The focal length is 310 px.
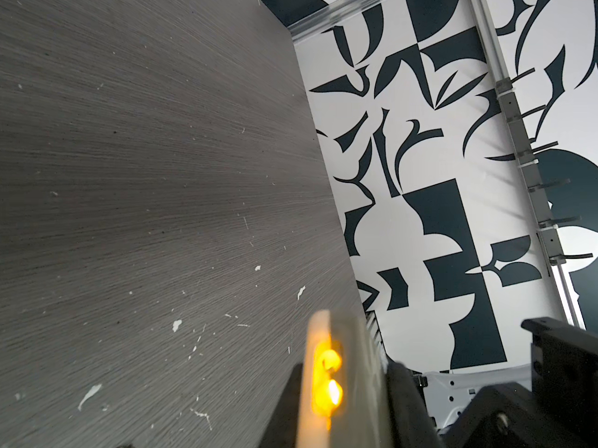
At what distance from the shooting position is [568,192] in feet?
1.958

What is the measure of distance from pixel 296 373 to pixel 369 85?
0.796 m

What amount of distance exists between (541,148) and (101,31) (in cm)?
77.1

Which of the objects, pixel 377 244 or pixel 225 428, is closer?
pixel 225 428

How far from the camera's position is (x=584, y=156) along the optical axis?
0.578m

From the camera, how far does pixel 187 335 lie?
12.08 inches

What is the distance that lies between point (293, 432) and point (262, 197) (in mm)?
420

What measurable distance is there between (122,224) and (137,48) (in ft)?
0.579

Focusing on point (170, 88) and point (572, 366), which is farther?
point (170, 88)

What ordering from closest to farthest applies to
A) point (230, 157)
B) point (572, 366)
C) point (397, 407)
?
point (397, 407) → point (572, 366) → point (230, 157)

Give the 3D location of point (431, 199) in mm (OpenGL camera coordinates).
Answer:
(330, 58, -722)

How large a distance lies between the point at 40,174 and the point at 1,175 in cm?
2.0

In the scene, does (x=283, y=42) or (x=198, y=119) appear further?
(x=283, y=42)

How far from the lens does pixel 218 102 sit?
1.433 ft

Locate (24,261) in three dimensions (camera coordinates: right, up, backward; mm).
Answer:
(-162, -20, -218)

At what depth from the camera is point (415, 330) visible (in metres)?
0.767

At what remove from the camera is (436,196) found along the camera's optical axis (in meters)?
0.717

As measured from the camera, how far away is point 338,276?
2.205 ft

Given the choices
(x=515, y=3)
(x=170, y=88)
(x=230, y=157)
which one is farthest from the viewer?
(x=515, y=3)

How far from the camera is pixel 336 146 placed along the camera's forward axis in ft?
2.667

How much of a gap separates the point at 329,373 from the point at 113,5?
1.254 ft

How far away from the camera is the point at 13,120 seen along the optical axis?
0.229 metres

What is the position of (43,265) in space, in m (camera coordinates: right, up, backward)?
(-0.158, -0.024, -0.226)
